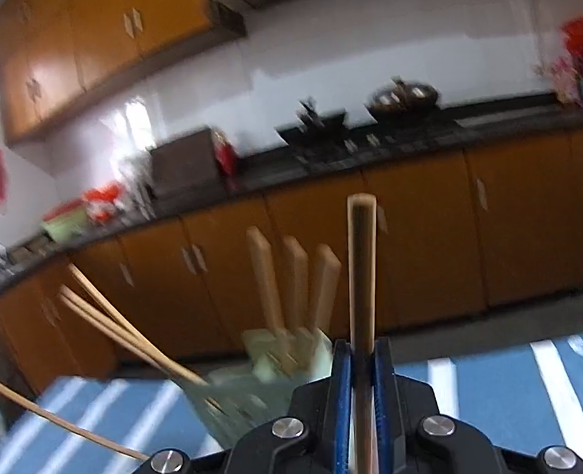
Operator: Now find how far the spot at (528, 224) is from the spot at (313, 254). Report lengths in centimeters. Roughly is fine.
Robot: about 83 cm
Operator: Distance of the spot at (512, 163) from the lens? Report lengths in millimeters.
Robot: about 1218 mm
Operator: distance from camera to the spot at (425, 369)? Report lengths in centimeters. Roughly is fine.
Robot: about 43 cm
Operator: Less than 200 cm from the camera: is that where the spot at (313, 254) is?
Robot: yep
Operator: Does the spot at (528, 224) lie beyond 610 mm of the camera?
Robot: yep
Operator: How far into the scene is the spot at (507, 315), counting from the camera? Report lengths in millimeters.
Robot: about 1407 mm
